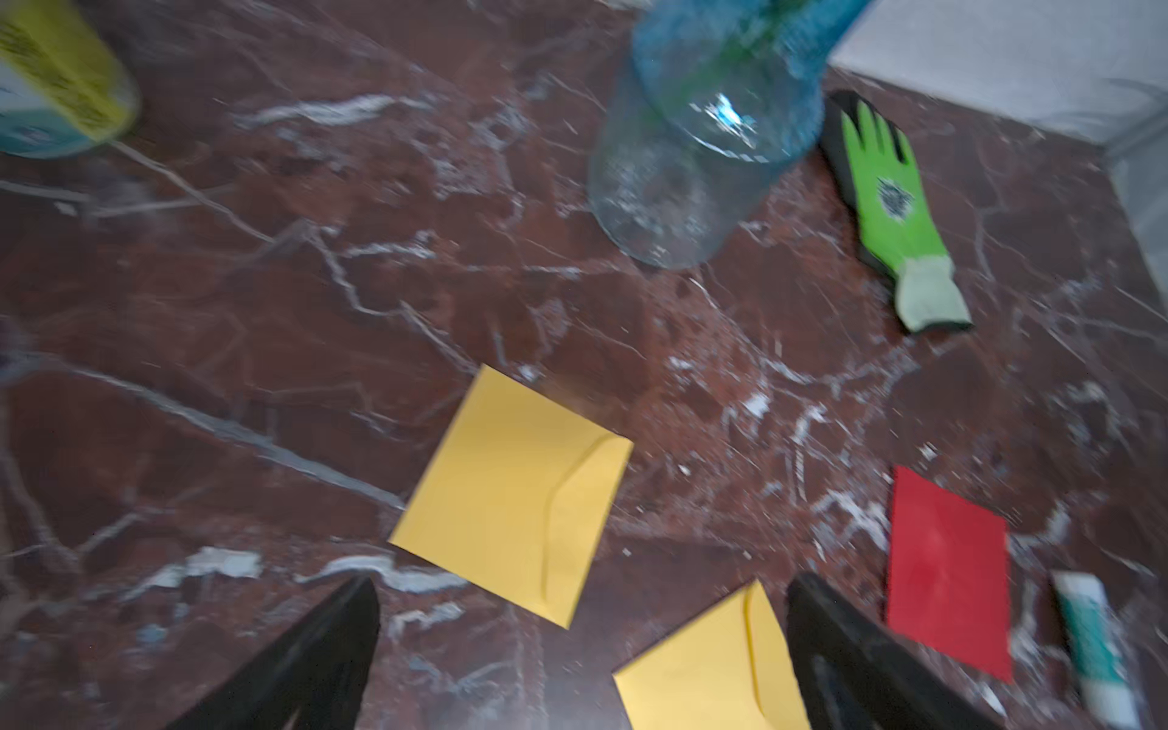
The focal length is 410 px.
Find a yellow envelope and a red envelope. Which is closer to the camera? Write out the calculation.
Yellow envelope: at (505, 515), depth ≈ 24.5 cm
Red envelope: at (946, 558), depth ≈ 30.7 cm
Comparison: 24.5 < 30.7
Answer: yellow envelope
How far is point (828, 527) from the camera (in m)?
0.29
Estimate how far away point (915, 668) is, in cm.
6.7
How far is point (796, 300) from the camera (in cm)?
34.8
